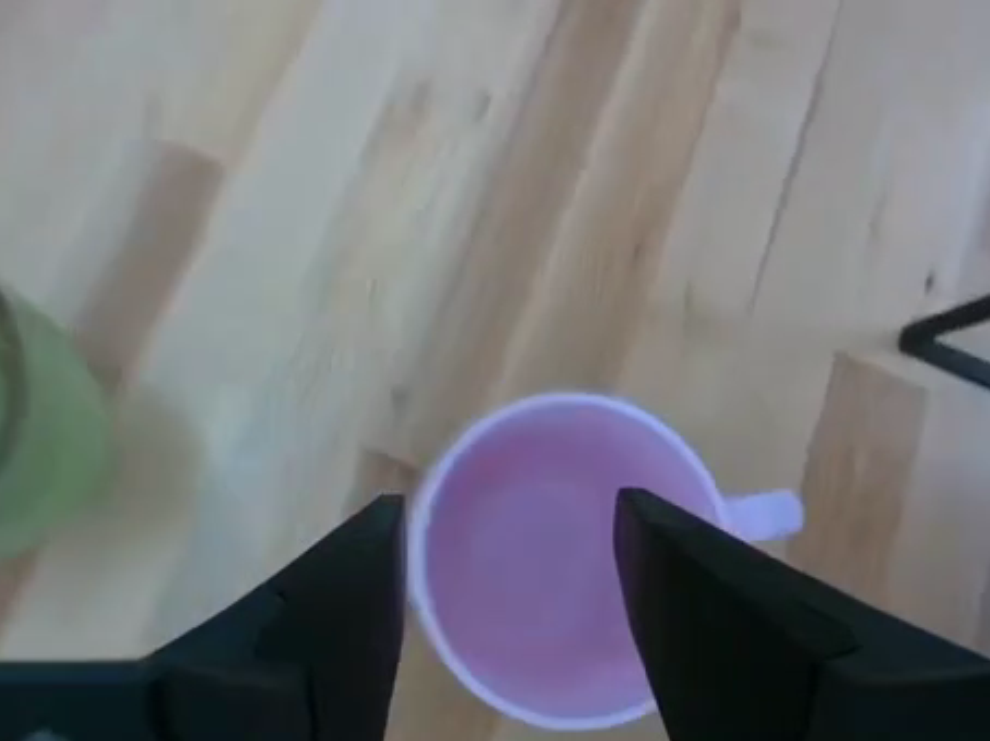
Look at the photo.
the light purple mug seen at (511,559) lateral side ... right
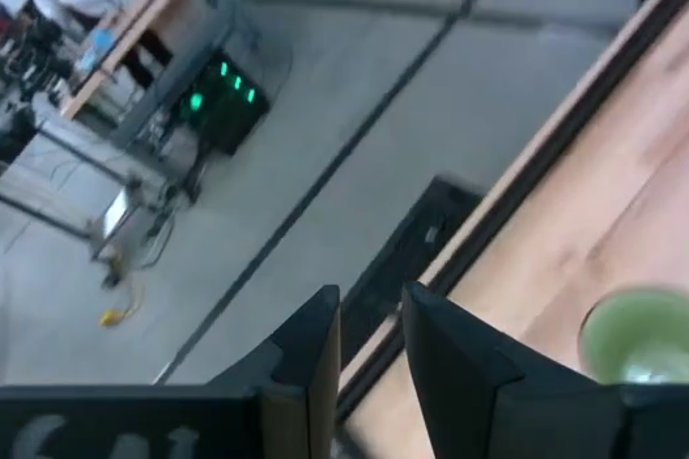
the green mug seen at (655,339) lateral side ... right
